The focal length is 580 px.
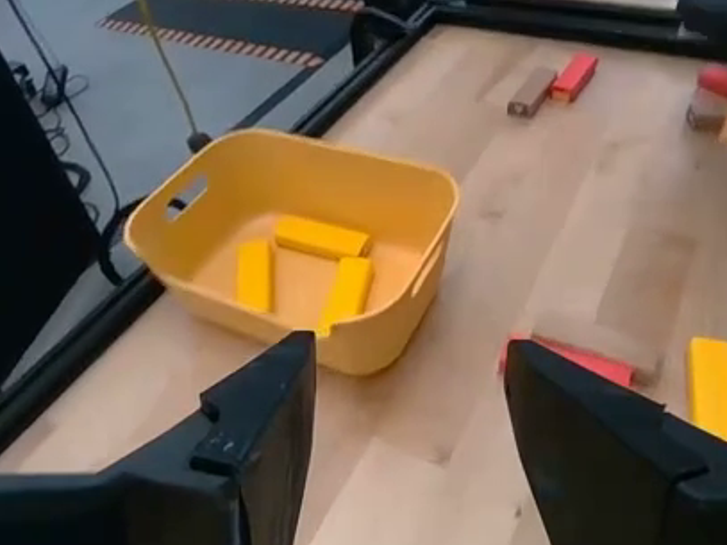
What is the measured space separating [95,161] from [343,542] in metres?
2.184

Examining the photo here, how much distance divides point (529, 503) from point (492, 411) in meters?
0.057

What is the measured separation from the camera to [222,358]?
401 mm

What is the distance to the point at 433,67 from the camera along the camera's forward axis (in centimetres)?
65.4

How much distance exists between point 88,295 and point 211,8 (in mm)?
1999

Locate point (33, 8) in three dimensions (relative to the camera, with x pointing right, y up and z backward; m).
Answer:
(-1.933, 1.546, -3.367)

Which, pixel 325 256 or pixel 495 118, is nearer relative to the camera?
pixel 325 256

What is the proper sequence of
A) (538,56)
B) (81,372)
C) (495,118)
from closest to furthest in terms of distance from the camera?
(81,372) → (495,118) → (538,56)

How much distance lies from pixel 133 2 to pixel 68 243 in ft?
7.142

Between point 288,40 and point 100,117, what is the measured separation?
905 mm

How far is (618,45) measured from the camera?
2.085ft

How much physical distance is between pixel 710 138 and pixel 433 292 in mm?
314

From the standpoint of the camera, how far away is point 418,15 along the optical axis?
714mm

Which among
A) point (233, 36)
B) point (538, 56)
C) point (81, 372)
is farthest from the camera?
point (233, 36)

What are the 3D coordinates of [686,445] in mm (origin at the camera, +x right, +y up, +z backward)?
(37, -20, -66)

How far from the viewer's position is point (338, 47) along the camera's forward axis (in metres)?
2.569

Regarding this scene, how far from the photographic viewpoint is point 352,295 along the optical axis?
405 millimetres

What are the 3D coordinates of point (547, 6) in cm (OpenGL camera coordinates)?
(22.4, 32.5, -69.9)

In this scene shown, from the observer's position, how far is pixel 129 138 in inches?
88.36

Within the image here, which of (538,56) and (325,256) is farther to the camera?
(538,56)

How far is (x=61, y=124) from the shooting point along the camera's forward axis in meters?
2.389

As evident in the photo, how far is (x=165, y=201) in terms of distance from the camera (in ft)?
1.365

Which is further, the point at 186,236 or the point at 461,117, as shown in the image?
the point at 461,117
